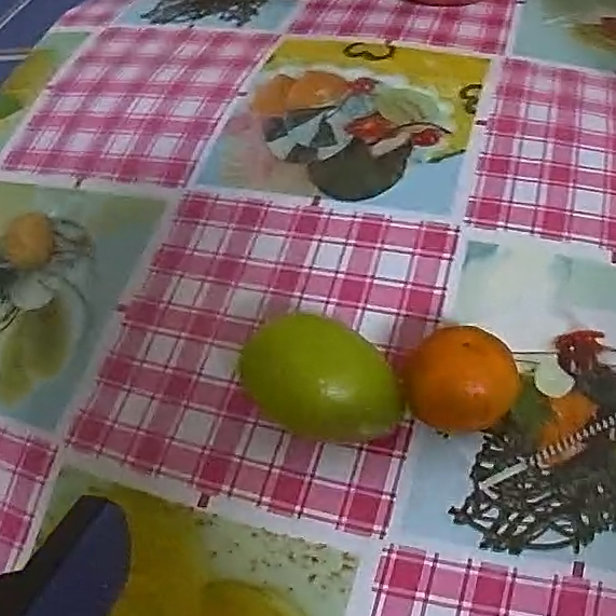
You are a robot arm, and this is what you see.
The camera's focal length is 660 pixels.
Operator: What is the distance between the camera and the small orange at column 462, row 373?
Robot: 200 millimetres
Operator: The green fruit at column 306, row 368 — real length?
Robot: 52 millimetres
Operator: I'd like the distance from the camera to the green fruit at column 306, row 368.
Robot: 198 millimetres
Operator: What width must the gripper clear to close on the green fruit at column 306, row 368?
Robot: 37 millimetres
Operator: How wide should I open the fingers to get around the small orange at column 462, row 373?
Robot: 35 millimetres
